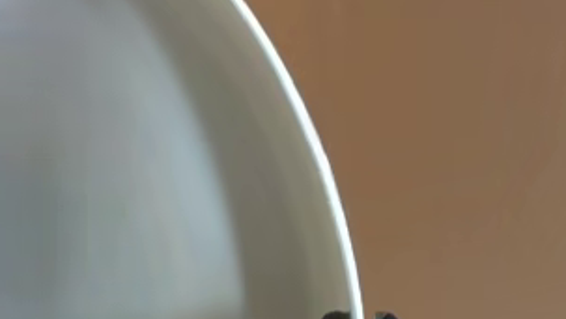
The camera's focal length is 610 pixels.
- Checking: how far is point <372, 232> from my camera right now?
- 59.0 centimetres
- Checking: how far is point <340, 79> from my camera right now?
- 55.5 centimetres
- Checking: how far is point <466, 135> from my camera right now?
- 52.0 centimetres
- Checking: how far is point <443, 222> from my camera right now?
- 55.4 centimetres
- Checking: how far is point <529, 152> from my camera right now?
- 50.0 centimetres
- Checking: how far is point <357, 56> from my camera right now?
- 54.1 centimetres
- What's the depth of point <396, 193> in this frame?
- 56.6 centimetres
